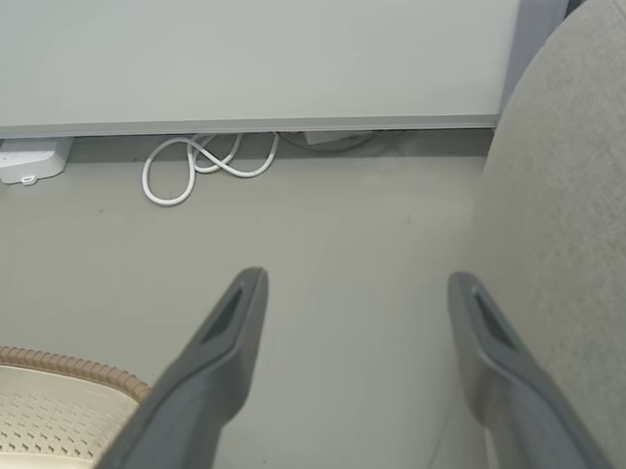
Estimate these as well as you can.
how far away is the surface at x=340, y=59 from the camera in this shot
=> It's about 0.58m away.
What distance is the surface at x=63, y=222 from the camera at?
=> It's 0.66m away.
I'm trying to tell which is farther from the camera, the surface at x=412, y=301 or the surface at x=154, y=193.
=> The more distant is the surface at x=154, y=193.
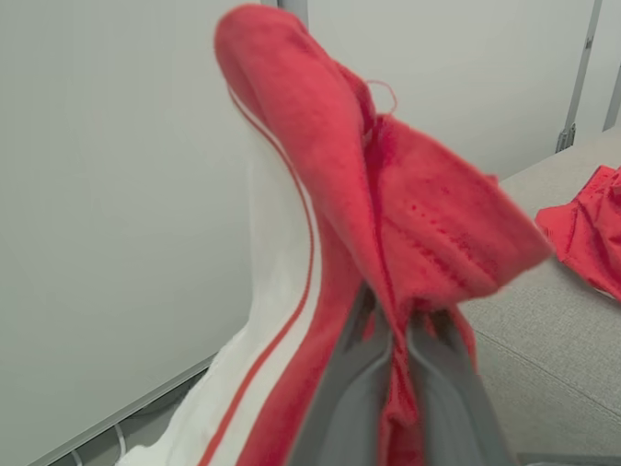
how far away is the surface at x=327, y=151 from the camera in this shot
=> It's about 0.09m away.
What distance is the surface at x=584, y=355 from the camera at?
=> It's 0.36m away.
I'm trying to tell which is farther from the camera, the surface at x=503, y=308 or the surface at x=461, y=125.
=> The more distant is the surface at x=461, y=125.
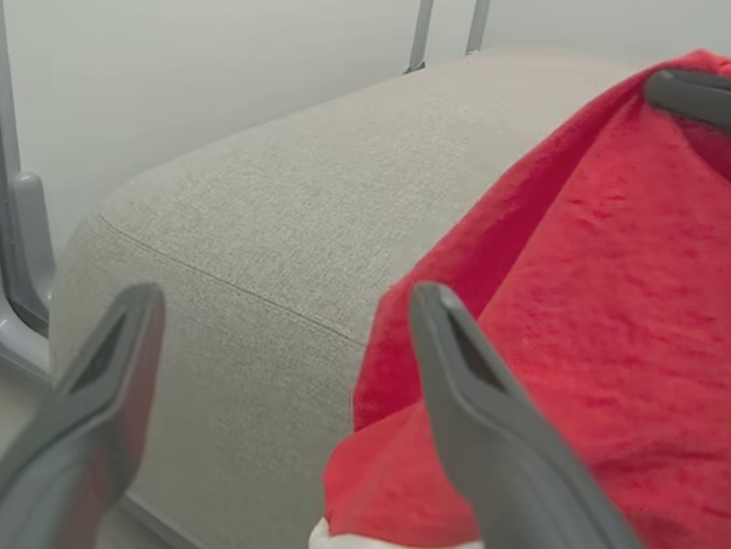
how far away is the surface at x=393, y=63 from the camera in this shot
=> It's about 1.48m away.
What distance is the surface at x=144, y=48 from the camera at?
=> It's 0.82m away.
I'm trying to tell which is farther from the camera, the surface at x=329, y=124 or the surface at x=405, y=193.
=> The more distant is the surface at x=329, y=124.
